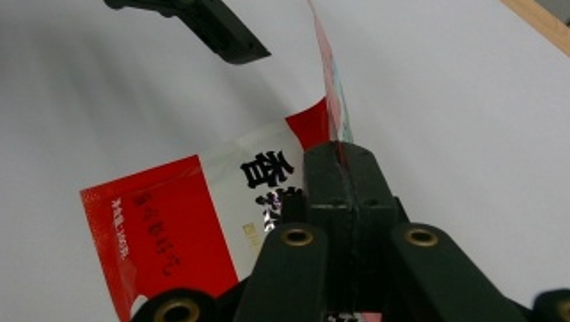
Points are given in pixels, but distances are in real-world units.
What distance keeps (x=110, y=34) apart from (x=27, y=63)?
59 mm

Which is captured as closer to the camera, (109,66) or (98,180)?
(98,180)

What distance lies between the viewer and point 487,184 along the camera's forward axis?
26.1cm

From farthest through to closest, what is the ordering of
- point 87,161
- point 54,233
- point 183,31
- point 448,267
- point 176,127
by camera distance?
point 183,31, point 176,127, point 87,161, point 54,233, point 448,267

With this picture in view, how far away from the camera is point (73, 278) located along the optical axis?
0.645 ft

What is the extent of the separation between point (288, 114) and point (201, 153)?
6.8cm

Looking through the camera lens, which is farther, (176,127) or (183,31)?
(183,31)

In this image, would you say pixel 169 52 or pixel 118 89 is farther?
pixel 169 52

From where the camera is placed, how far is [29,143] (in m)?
0.235

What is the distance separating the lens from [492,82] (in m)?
0.322

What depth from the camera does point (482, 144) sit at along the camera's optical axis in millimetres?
280

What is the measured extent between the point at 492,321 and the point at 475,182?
23.3cm

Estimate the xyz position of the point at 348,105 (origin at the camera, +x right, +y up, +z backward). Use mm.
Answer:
(48, 41, -284)

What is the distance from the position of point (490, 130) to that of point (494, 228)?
8.6cm

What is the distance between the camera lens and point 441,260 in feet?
0.215

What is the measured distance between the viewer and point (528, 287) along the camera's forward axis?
223 millimetres

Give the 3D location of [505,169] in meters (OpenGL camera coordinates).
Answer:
(0.159, -0.006, -0.270)

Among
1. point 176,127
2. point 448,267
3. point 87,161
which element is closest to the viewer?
point 448,267

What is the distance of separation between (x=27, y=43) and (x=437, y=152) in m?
0.302

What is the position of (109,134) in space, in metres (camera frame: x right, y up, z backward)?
(-0.109, 0.017, -0.244)

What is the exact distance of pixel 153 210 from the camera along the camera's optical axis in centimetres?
21.7

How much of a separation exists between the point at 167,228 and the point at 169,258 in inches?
0.67

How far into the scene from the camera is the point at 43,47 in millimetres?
277
